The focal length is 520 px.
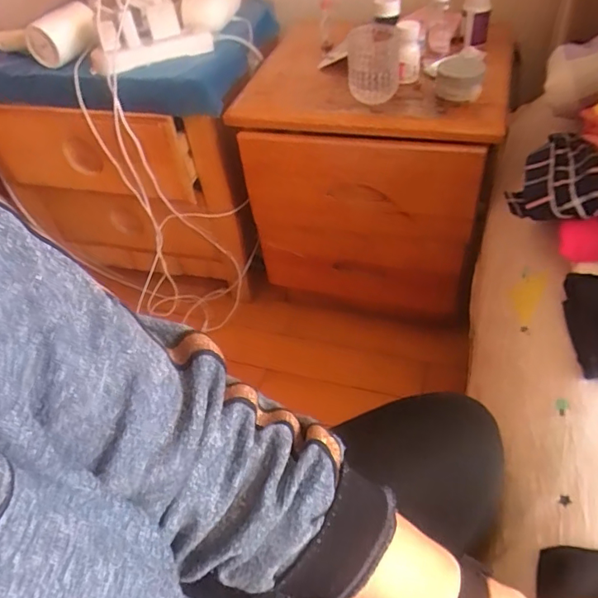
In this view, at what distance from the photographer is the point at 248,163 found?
33.44 inches

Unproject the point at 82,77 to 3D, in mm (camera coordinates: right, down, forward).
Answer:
(-345, -354, 853)

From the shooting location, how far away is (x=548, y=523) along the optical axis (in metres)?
0.409

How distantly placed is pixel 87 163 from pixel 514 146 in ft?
2.405

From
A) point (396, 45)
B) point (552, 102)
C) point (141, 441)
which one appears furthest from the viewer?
point (396, 45)

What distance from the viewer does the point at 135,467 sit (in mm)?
237

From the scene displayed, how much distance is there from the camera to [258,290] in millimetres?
1198

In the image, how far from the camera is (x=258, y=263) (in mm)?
1200

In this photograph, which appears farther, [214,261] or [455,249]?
[214,261]

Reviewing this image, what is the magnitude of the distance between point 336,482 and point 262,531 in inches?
2.11

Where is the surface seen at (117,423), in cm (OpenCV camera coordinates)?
(-8.0, 5.5, 23.3)

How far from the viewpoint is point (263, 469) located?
0.960ft

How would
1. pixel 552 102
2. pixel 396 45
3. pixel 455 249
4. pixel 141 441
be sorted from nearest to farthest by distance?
pixel 141 441, pixel 552 102, pixel 396 45, pixel 455 249

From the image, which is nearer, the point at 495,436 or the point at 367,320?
the point at 495,436

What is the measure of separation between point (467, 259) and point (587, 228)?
0.951 ft

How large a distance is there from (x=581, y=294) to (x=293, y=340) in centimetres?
61.6

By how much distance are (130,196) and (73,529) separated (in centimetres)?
84.1

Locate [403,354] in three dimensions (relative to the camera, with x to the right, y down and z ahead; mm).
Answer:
(198, 105, 979)

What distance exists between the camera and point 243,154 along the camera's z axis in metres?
0.836

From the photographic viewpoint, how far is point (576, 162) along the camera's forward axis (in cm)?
57.8

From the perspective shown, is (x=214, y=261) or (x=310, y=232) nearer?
(x=310, y=232)

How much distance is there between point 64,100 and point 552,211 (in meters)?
0.765

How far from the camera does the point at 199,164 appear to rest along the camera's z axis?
0.902m
